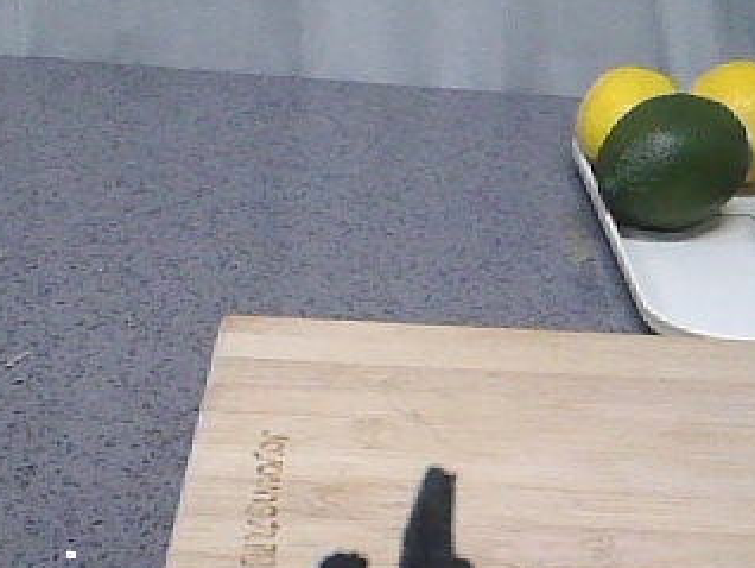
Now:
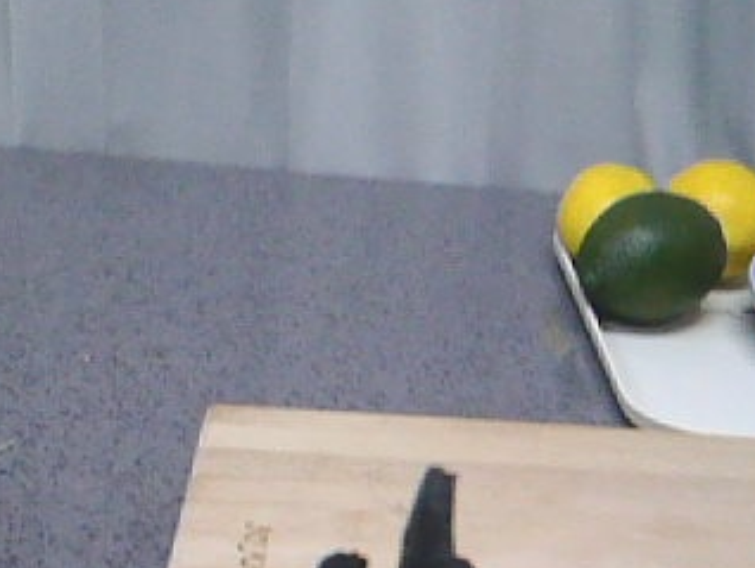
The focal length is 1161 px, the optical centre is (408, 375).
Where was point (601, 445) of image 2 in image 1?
[619, 351]
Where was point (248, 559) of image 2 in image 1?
[265, 467]
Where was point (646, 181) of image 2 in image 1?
[668, 84]
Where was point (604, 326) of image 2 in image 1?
[623, 232]
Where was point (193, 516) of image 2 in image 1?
[210, 425]
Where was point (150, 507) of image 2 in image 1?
[167, 416]
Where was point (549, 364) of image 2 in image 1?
[567, 271]
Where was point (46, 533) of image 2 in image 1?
[64, 442]
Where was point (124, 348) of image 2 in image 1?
[138, 259]
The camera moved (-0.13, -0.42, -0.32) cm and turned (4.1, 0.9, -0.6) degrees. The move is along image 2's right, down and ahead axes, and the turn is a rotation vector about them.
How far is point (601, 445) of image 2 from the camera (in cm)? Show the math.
Match in image 1: (619, 351)
Lens distortion: small
Corrected for the turn = (619, 351) rotated by (-4.1, -0.9, 0.6) degrees = (600, 436)
Shift in y = 436 − 445 = -9 px, too small to triangulate
Depth ≈ 46.4 cm
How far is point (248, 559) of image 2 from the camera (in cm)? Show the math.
Match in image 1: (265, 467)
Lens distortion: small
Corrected for the turn = (265, 467) rotated by (-4.1, -0.9, 0.6) degrees = (244, 550)
Shift in y = 550 − 559 = -9 px, too small to triangulate
Depth ≈ 37.4 cm
